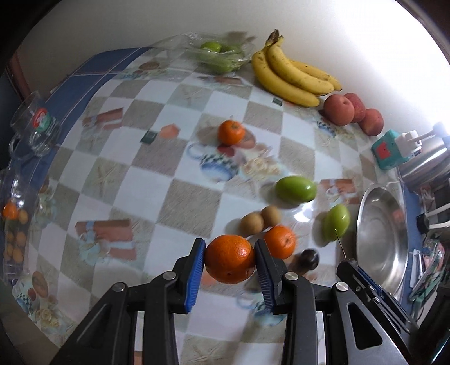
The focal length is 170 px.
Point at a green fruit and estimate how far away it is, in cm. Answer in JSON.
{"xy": [291, 189], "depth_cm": 20.9}
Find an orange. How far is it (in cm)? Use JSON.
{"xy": [230, 259], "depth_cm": 10.1}
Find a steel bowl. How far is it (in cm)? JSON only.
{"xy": [372, 240], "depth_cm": 24.0}
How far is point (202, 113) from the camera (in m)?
0.256
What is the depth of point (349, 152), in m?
0.292
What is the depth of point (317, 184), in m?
0.250
